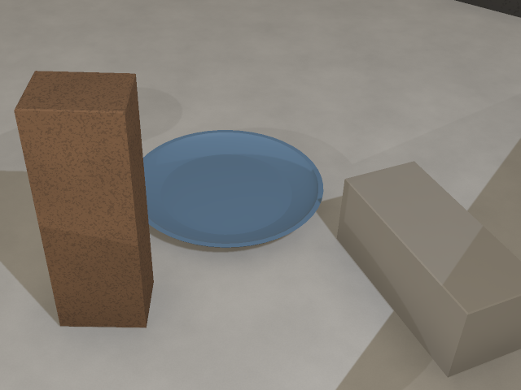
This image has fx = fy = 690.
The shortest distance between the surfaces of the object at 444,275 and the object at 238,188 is 2.3 centimeters.
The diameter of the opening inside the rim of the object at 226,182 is 15.2 centimeters.
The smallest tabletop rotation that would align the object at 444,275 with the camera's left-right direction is 66 degrees.
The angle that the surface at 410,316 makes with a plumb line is 0 degrees.
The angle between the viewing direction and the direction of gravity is 52 degrees.
